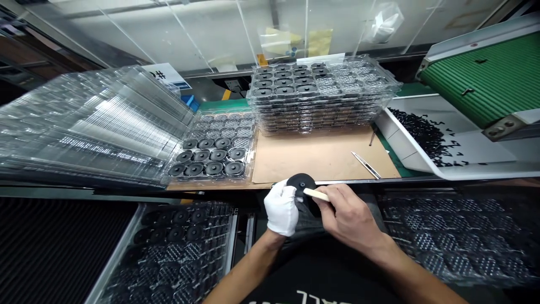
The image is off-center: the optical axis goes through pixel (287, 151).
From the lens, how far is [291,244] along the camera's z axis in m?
0.419

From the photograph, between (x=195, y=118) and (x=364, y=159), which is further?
(x=195, y=118)

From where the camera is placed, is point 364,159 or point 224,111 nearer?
point 364,159

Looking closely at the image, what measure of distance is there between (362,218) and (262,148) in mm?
454

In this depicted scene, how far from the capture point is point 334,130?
609 mm

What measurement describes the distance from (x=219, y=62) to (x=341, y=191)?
0.816 m

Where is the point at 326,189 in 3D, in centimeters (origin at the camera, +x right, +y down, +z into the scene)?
(7.1, 9.1, 24.7)

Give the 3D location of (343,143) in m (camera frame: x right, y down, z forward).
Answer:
(0.230, -0.043, 0.560)

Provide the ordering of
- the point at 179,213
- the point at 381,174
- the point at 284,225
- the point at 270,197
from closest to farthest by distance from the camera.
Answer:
the point at 284,225 < the point at 270,197 < the point at 381,174 < the point at 179,213

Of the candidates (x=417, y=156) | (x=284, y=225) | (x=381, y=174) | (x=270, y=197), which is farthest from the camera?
(x=381, y=174)

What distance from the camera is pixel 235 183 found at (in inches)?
19.54

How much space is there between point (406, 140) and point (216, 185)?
685 millimetres

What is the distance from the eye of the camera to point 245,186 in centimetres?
49.7

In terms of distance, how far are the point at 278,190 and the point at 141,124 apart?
55.3 centimetres

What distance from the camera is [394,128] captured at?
1.620ft

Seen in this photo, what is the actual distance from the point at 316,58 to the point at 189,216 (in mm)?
1012

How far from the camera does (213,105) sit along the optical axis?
83.9 centimetres

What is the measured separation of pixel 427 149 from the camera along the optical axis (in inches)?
19.67

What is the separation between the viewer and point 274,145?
577 millimetres

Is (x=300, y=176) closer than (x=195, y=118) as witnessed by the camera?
Yes

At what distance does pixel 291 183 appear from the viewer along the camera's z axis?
0.940 feet

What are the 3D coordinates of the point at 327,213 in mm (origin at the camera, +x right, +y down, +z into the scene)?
(70, 145, 239)

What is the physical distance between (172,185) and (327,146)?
638 millimetres
